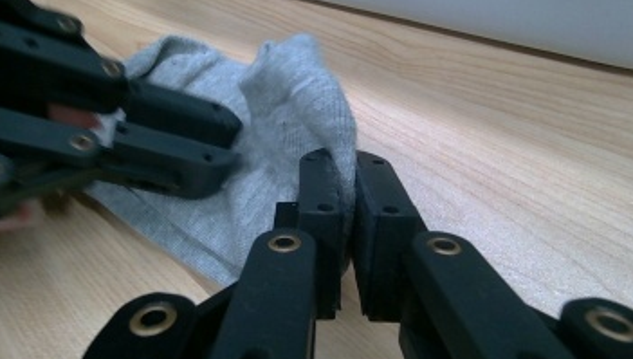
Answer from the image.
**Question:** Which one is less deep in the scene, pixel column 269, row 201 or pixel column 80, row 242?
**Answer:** Pixel column 269, row 201

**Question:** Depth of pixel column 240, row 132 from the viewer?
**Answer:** Roughly 141 mm

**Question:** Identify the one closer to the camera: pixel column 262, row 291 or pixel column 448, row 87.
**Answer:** Pixel column 262, row 291

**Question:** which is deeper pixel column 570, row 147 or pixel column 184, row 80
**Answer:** Pixel column 184, row 80

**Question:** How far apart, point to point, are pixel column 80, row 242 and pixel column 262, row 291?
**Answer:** Roughly 130 mm

